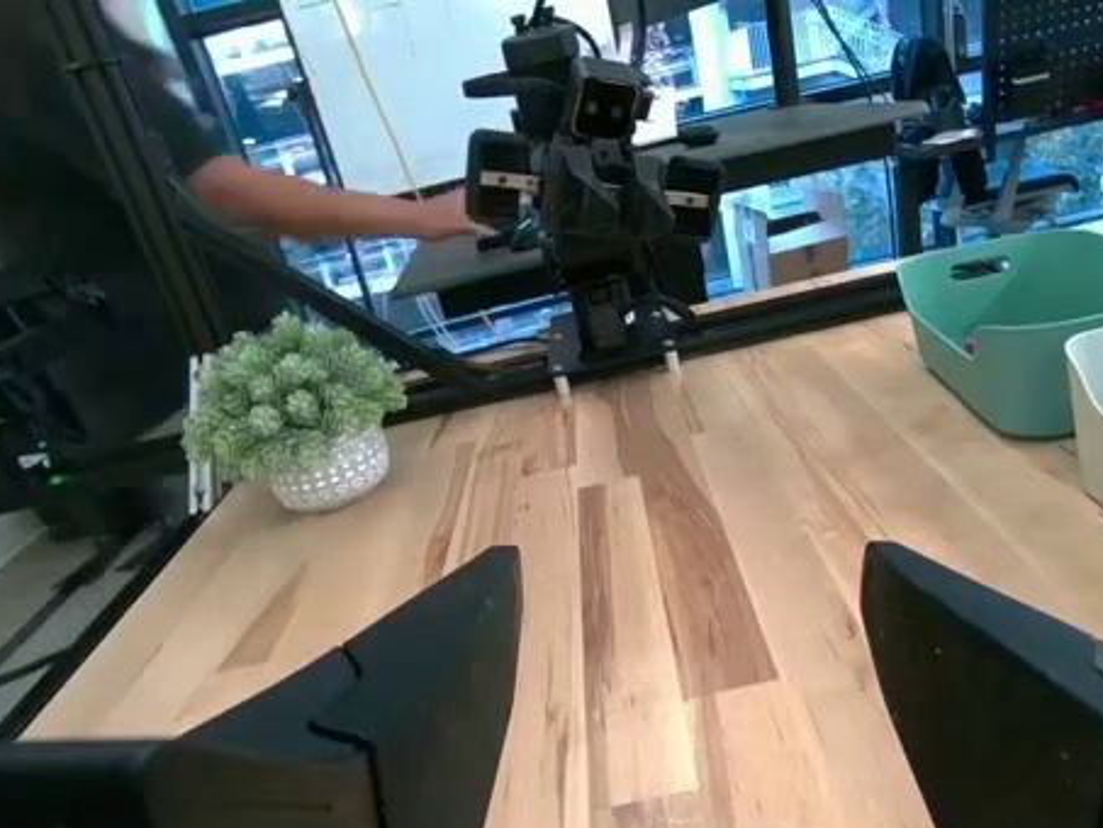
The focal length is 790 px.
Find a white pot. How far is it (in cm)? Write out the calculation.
Position in the image: (327, 476)
Opposite edges: (286, 507), (388, 444)
Size in pixels = sqrt((388 - 286)**2 + (507 - 444)**2) = 120 px
Physical size ~ 8.7 cm
Distance = focal length * physical size / size in pixels = 790 * 8.7 / 120 = 57.3 cm
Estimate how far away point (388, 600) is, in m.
0.48
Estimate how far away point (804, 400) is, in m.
0.61
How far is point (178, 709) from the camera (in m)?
0.42
